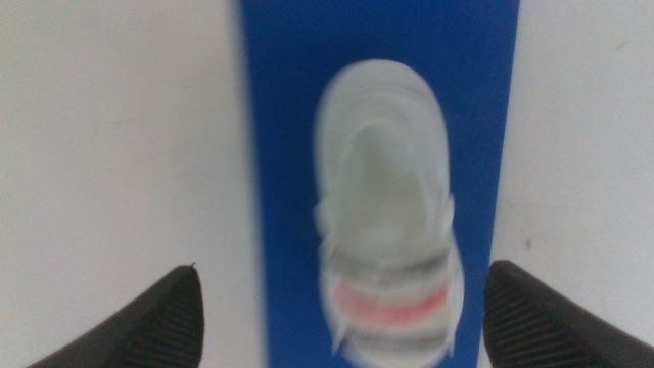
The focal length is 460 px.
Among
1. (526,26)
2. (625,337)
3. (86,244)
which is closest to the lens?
(625,337)

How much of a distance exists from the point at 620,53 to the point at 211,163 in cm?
17.0

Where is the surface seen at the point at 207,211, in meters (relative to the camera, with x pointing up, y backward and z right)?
(-0.011, -0.209, -0.056)

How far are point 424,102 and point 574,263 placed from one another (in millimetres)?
100

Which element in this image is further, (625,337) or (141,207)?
(141,207)

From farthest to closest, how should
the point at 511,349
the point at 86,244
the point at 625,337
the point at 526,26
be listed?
the point at 86,244, the point at 526,26, the point at 511,349, the point at 625,337

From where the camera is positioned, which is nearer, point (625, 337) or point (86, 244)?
point (625, 337)

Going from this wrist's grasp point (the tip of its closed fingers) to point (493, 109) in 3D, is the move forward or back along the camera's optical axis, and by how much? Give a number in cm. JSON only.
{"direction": "forward", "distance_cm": 7.2}

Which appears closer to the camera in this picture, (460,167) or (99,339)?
(99,339)

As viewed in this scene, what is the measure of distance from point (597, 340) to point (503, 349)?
0.03 meters

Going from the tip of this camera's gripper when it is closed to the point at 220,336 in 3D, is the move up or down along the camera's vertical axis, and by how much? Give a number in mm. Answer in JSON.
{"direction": "down", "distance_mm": 46}

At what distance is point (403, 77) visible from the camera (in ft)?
0.62

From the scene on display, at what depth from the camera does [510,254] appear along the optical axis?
212 mm

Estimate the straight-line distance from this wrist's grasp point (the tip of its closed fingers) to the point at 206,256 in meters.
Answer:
0.12

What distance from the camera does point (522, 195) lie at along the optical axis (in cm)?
20.2

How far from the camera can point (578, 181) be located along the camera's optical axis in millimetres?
196

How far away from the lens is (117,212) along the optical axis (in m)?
0.21

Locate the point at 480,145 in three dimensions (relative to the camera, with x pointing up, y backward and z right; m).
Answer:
(0.017, -0.196, 0.063)

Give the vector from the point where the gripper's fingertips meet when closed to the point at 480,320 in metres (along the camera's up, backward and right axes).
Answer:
(-0.035, -0.102, 0.067)

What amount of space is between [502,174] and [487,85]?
3.9 cm

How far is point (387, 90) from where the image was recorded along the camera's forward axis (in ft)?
0.62

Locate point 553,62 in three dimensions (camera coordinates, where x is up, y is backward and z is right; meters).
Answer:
(0.048, -0.182, 0.087)

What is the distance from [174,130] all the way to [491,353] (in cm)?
15.1

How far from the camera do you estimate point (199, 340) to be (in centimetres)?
11.8

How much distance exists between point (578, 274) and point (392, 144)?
0.342 feet

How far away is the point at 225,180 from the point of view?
20.4 centimetres

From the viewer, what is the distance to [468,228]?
20.8 cm
